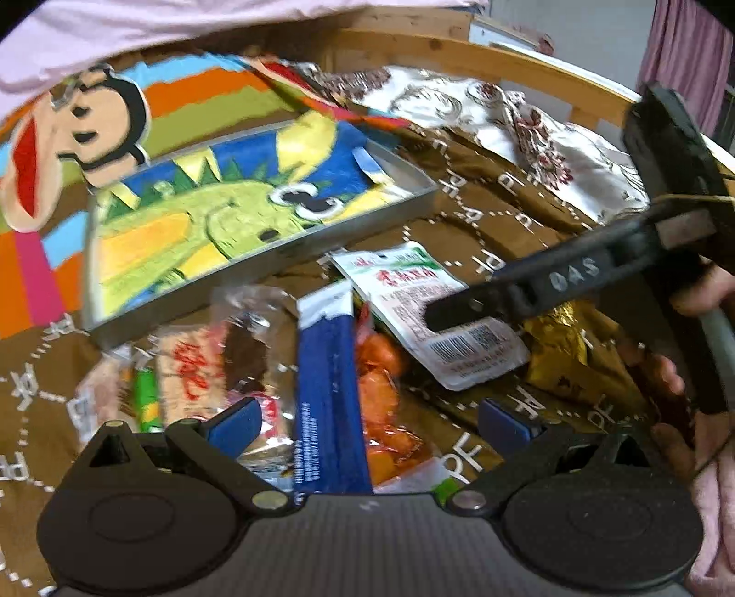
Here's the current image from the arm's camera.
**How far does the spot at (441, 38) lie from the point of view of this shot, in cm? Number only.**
46.7

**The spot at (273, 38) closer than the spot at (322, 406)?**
No

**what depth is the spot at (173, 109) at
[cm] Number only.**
39.8

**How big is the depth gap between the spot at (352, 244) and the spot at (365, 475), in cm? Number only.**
16.5

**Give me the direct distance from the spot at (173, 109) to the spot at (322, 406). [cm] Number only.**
52.4

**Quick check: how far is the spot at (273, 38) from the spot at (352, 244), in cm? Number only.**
87.7

